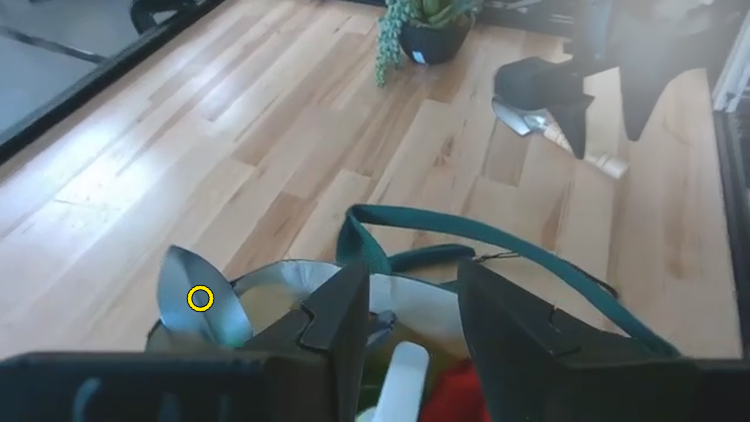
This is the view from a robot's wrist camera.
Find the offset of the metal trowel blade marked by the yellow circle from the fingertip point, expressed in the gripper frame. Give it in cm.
left: 8.8, then down: 3.6, then forward: 4.6
